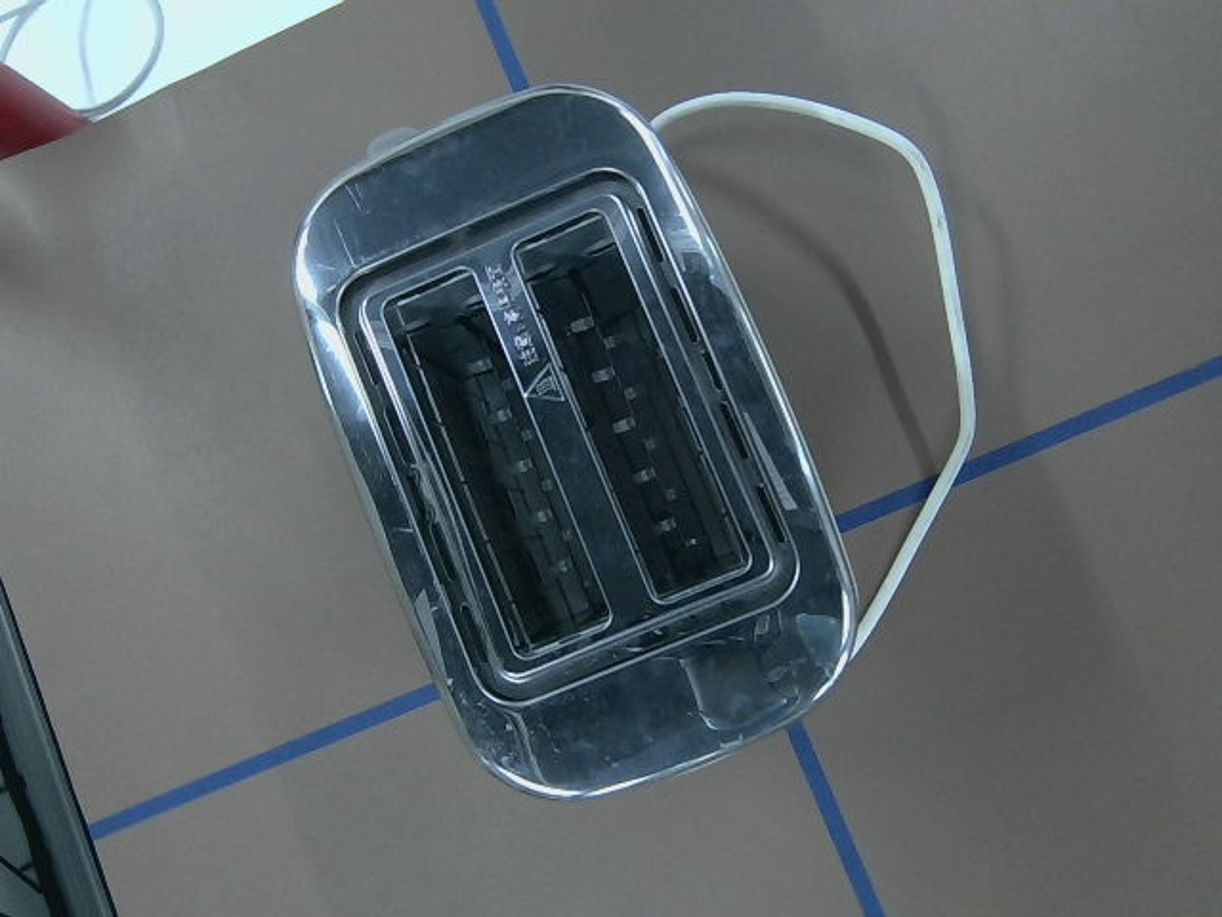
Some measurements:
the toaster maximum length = 0.249m
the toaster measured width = 0.154m
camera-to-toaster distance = 0.313m
